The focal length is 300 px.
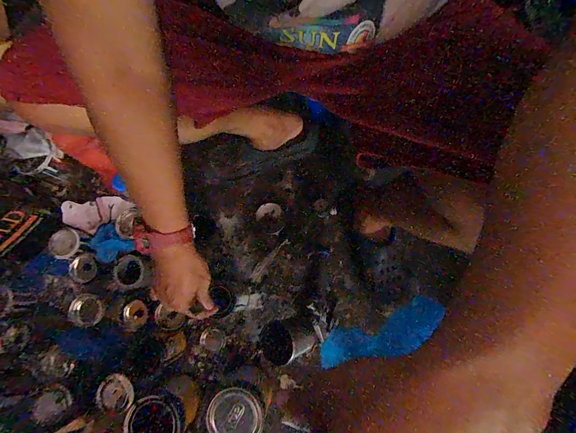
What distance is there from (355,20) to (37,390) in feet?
2.85

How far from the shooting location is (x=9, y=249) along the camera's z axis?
26.64 inches

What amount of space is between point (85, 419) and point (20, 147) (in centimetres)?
61.0

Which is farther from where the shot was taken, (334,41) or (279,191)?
(279,191)

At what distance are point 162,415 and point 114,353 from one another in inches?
6.33

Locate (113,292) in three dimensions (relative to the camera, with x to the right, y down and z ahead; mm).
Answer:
(-396, 172, 673)

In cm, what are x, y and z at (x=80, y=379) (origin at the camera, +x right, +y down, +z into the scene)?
(-42.9, 33.6, 61.4)

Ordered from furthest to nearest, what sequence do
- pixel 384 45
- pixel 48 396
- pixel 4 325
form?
pixel 4 325, pixel 48 396, pixel 384 45

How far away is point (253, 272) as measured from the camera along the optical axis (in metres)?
0.73

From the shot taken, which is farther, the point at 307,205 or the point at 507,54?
the point at 307,205

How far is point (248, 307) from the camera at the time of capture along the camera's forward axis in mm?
706

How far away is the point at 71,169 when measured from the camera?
75.4 cm

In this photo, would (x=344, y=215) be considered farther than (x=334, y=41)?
Yes

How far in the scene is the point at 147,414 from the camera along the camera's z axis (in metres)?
0.57

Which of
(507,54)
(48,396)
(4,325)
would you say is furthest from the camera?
(4,325)

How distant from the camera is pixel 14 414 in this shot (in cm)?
57.5

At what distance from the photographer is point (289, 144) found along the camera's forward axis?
69.5 centimetres

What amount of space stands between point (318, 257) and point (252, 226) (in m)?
0.18

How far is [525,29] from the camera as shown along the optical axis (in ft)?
0.82

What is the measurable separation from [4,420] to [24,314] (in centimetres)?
21.3

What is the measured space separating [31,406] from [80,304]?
0.20 meters

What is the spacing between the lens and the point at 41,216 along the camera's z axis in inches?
28.16

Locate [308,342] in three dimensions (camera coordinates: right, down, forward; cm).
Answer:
(4.3, 26.5, 62.5)
